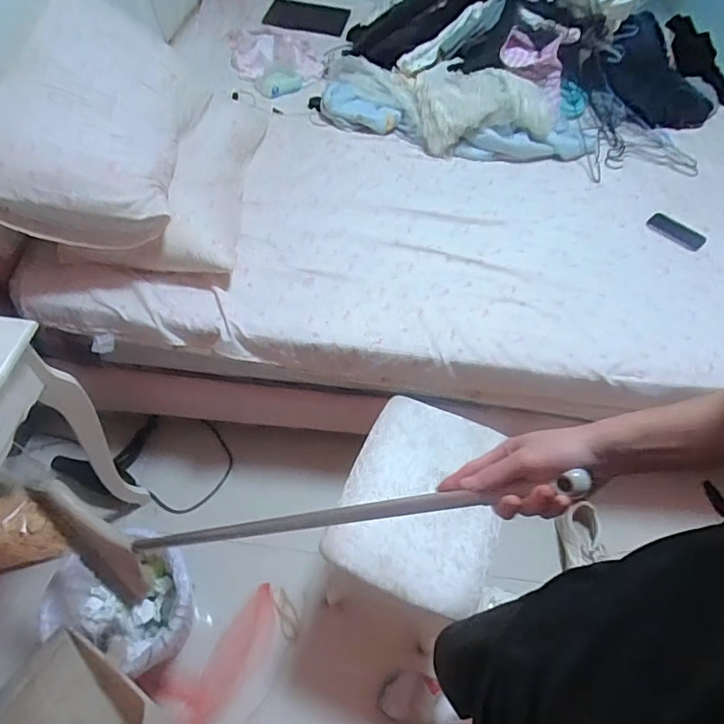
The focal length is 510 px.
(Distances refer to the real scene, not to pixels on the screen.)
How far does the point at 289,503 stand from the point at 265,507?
0.201 ft

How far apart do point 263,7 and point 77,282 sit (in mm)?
1640

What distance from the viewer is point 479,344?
1150 mm

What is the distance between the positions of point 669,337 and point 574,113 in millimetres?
932

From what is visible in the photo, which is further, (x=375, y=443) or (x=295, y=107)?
(x=295, y=107)

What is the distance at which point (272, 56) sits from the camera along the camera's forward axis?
186.3 cm

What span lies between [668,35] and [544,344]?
5.118 ft

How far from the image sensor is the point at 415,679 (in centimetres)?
109.6

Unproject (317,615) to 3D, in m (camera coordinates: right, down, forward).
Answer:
(-0.109, 0.627, 1.238)

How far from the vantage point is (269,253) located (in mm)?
1268

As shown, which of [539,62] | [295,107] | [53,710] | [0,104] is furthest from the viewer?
[295,107]

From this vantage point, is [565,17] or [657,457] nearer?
[657,457]

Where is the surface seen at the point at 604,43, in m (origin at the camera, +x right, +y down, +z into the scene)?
(0.787, -1.031, 1.731)

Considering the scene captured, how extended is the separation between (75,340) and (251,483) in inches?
21.43

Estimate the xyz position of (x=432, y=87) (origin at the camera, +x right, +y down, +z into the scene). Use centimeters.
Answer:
(19.7, -77.1, 148.8)

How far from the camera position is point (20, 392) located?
2.731 ft

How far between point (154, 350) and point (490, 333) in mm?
779

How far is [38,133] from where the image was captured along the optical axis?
1.049 meters

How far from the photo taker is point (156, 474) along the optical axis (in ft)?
4.686

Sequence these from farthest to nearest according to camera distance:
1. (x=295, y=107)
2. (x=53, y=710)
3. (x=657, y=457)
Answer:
(x=295, y=107) → (x=53, y=710) → (x=657, y=457)

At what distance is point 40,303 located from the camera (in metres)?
1.135

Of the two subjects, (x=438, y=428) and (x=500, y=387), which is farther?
(x=500, y=387)

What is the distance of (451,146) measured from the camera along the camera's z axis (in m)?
1.491
